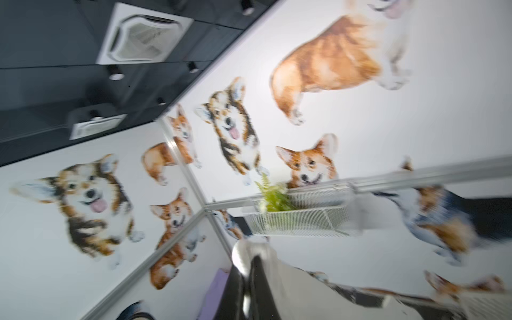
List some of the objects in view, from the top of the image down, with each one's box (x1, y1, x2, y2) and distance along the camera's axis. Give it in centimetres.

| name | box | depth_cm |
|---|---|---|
| green potted plant | [256, 174, 295, 229] | 59.9 |
| white mesh basket | [244, 191, 361, 237] | 51.5 |

